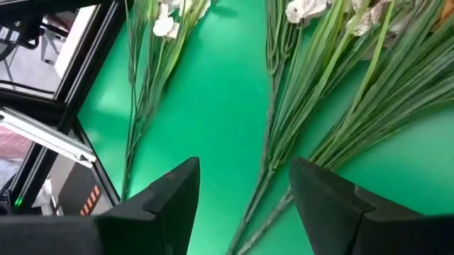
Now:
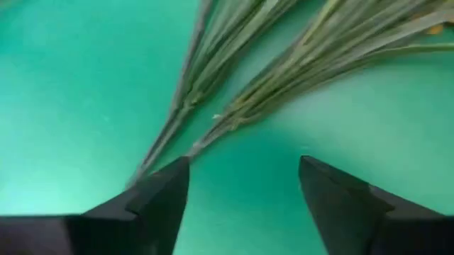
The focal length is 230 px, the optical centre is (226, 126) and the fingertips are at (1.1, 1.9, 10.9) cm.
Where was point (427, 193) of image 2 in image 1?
out of view
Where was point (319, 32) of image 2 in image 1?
[362, 102]
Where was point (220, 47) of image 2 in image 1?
[291, 120]
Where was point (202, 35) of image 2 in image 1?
[275, 116]
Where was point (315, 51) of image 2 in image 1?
[362, 117]
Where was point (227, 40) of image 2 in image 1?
[295, 114]
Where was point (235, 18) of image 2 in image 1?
[298, 96]
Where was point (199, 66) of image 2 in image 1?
[276, 138]
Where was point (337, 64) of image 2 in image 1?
[386, 123]
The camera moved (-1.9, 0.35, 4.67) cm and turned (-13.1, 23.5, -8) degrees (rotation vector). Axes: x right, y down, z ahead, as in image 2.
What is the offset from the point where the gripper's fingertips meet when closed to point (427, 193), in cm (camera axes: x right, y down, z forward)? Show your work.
Match in image 1: out of view, so can't triangulate
Estimated depth ≈ 11.9 cm
Right of the camera ≈ 10.5 cm
Down from the camera ≈ 3.6 cm
Offset = (right, down, depth) - fingertips = (10.5, 3.6, 11.9) - (1.1, 1.9, 10.9) = (9.4, 1.7, 1.0) cm
Between the fingers? no
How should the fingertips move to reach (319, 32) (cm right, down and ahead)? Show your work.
Match in image 1: (362, 102)
Lens distortion: small
Without the rotation = (362, 102) rotated by (13.1, -23.5, 8) degrees = (263, 65)
Shift in x = 263 - 319 = -56 px
Pixels from centre = 263 - 226 = 37 px
Depth = (focal length * move right - pixels from centre * move ahead) / shift = (230 * (-1.9) - 37 * 4.67) / (-56) = (-437 - 172.79) / (-56) = -609.79 / (-56) = 10.9 cm
Right of the camera = (x - centre x) * depth / focal length = (319 - 226) * 10.9 / 230 = 4.4 cm
Down from the camera = (y - centre y) * depth / focal length = (32 - 126) * 10.9 / 230 = -4.5 cm
Offset = (right, down, depth) - fingertips = (4.4, -4.5, 10.9) - (1.1, 1.9, 10.9) = (3.3, -6.4, 0.0) cm
Between the fingers? no
